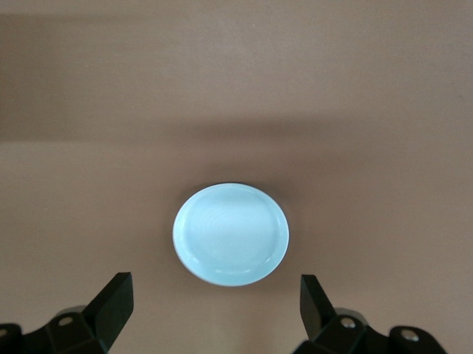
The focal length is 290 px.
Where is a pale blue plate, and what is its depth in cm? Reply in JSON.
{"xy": [230, 232], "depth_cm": 47.0}
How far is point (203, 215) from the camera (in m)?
0.462
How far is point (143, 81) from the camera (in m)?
0.409
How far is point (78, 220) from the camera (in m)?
0.478
